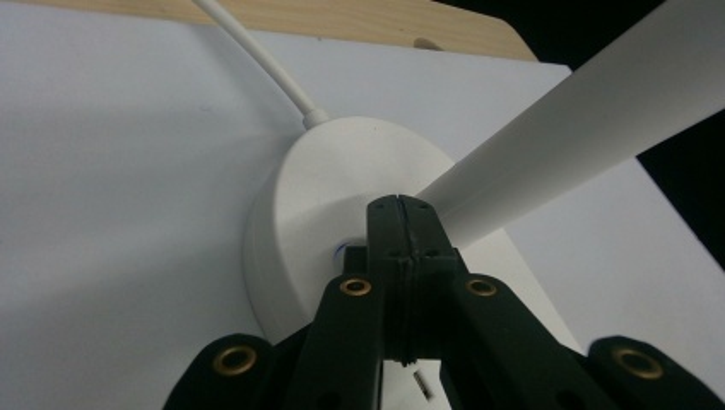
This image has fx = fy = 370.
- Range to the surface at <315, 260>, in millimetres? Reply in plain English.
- The depth of the surface at <315, 260> is 100 millimetres.
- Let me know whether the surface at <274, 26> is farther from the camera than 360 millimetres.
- Nope.
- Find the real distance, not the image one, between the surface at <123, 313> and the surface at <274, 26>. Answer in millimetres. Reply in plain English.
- The segment joining the surface at <123, 313> and the surface at <274, 26> has a length of 183 millimetres.
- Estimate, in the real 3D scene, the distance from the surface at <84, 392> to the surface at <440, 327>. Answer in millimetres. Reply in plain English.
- Taking depth into account, the surface at <84, 392> and the surface at <440, 327> are 84 millimetres apart.
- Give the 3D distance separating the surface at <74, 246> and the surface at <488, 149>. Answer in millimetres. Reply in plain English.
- The surface at <74, 246> and the surface at <488, 149> are 111 millimetres apart.
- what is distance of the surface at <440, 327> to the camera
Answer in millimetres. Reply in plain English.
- From where the picture was taken, the surface at <440, 327> is about 76 millimetres away.
